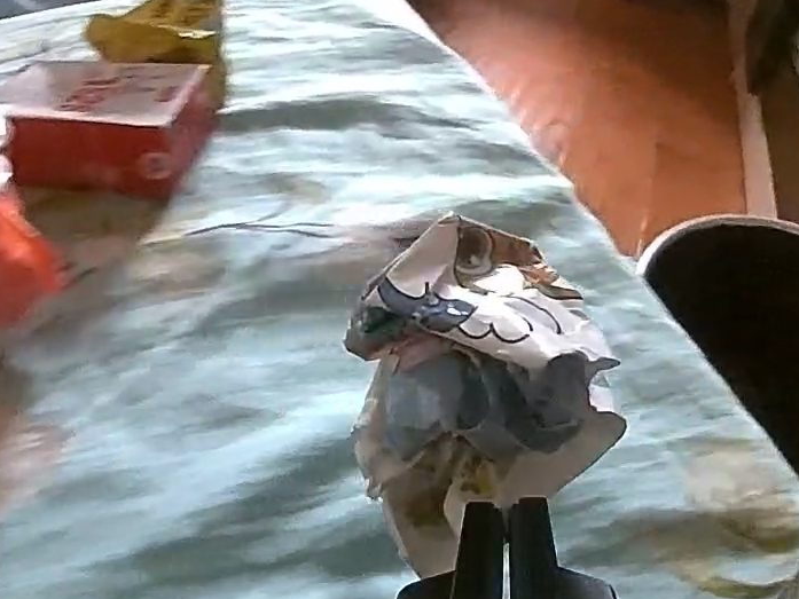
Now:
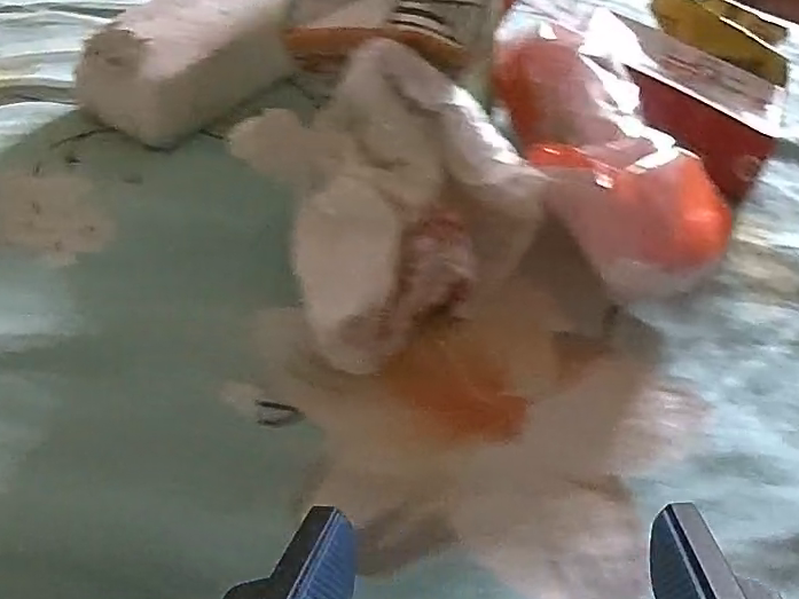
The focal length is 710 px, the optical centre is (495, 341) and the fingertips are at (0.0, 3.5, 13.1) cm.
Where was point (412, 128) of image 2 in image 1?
out of view
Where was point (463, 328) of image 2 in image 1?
out of view
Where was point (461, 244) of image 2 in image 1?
out of view
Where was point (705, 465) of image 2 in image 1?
[54, 497]
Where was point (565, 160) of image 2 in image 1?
out of view
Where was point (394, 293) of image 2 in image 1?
out of view
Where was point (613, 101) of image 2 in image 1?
out of view
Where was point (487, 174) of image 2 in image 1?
out of view
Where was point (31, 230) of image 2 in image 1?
out of view
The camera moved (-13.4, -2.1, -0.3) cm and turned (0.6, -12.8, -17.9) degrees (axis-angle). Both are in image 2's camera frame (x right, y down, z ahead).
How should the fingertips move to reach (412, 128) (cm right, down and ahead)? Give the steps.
Same point in image 1: out of view, so can't triangulate
Depth by eye ≈ 14.6 cm
Right of the camera ≈ -1.8 cm
Down from the camera ≈ -4.5 cm
From the fingertips = (right, down, depth) - fingertips = (-1.8, -4.5, 14.6) - (0.0, 3.5, 13.1) = (-1.8, -8.0, 1.5) cm
Would the fingertips close on that exact spot? no
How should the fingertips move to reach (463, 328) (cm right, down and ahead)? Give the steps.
Same point in image 1: out of view, so can't triangulate
Depth by eye ≈ 17.9 cm
Right of the camera = (x - centre x) · depth / focal length = (463 - 495) · 17.9 / 710 = -0.8 cm
Down from the camera = (y - centre y) · depth / focal length = (328 - 341) · 17.9 / 710 = -0.3 cm
From the fingertips = (right, down, depth) - fingertips = (-0.8, -0.3, 17.9) - (0.0, 3.5, 13.1) = (-0.8, -3.8, 4.8) cm
Would the fingertips close on that exact spot? no
